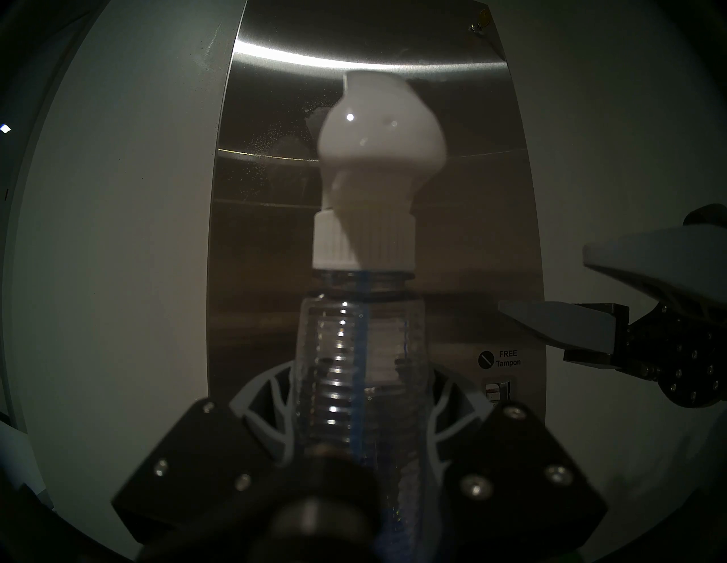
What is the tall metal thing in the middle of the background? A stainless steel wall panel
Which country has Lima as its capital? Lima is the capital of Peru.
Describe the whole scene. A robot gripper holds a clear plastic spray bottle with a white top upright in front of a stainless steel panel on a pale wall. Another gripper reaches in from the right side. The panel has a small label near its lower right corner, and the lighting is dim.
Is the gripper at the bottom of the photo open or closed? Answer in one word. Closed
What's nearer the camera in this picture, the steel dispenser seen at <267, 244> or pixel <614, 324>? Of the steel dispenser seen at <267, 244> and pixel <614, 324>, the camera is closer to pixel <614, 324>.
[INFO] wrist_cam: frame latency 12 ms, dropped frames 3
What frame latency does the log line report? 12 ms
